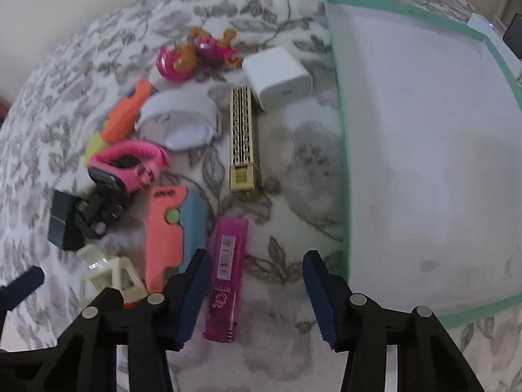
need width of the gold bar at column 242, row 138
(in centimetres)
1.8 cm

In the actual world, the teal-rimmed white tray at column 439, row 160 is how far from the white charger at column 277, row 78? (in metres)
0.136 m

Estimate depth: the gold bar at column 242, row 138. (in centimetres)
14.8 cm

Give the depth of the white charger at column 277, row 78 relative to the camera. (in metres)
0.149 m

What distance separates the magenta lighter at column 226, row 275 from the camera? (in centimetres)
13.3 cm

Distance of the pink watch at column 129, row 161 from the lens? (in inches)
6.7 in

